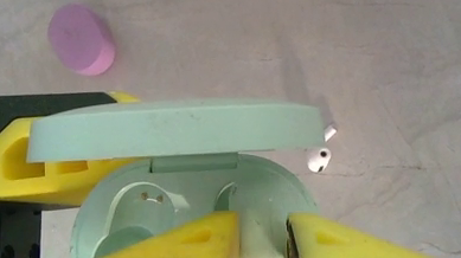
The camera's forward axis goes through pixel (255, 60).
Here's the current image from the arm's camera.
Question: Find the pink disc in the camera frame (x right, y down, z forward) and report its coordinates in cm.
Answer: (-13.4, -1.9, 35.4)

